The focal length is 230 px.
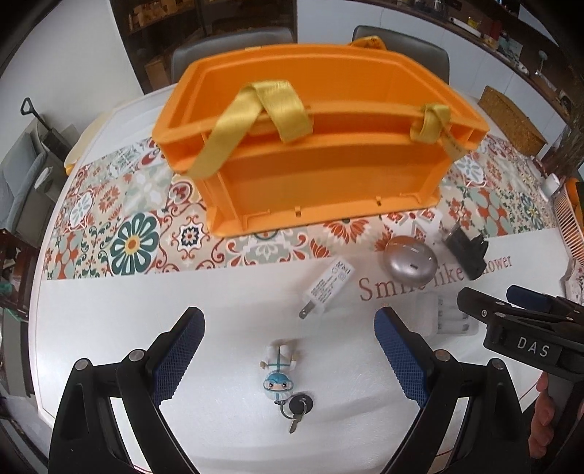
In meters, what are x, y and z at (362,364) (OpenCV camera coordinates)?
(0.070, 0.111, 0.187)

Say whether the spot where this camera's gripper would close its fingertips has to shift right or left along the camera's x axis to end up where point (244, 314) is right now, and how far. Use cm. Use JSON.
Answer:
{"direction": "left", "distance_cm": 4.4}

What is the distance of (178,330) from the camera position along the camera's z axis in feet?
0.28

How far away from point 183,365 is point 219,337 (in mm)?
127

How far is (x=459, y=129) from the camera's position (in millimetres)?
132

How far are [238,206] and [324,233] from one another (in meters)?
0.10

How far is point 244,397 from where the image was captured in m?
0.18

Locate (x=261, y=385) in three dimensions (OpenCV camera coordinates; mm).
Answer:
(-26, 129, 182)

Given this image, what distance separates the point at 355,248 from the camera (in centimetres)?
23.7

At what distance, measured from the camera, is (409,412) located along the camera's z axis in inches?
6.26

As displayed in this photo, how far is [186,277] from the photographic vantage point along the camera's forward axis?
0.748 ft

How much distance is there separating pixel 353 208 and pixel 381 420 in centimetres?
23.0

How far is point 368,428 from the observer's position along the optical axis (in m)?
0.16

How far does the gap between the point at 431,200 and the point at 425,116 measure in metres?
0.15

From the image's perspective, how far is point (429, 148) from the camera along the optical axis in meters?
0.17

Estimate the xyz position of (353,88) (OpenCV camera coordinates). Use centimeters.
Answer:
(9.1, -22.9, 25.2)

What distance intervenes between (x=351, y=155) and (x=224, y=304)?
0.18 metres

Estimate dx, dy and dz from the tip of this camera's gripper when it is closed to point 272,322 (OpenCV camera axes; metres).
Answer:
(-0.016, 0.036, 0.077)

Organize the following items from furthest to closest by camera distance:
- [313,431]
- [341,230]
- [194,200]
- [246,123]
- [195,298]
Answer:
[194,200] > [341,230] > [195,298] > [313,431] > [246,123]

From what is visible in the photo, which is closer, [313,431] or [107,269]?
[313,431]

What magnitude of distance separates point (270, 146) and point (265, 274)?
131 mm

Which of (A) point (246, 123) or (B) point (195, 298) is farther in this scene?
(B) point (195, 298)

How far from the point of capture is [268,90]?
0.345 feet

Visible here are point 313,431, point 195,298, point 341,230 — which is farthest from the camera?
point 341,230

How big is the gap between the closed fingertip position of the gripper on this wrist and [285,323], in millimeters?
85

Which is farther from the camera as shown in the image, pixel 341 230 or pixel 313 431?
pixel 341 230

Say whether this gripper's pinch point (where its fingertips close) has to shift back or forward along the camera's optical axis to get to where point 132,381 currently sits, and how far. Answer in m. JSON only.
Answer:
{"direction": "back", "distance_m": 0.079}
